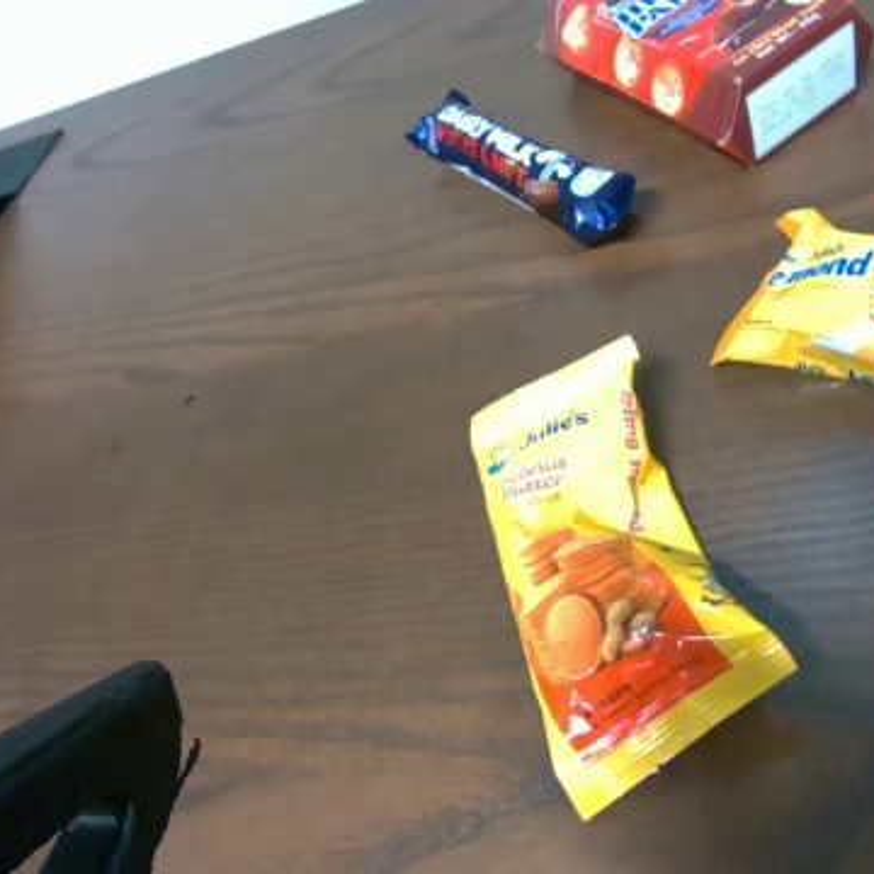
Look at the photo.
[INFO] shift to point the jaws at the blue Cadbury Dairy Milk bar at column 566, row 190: 0.4 cm to the right, 2.9 cm up
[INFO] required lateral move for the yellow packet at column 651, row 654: right
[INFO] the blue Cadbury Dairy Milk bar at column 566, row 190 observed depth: 31.2 cm
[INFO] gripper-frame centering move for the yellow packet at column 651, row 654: 2.4 cm to the right, 5.8 cm down
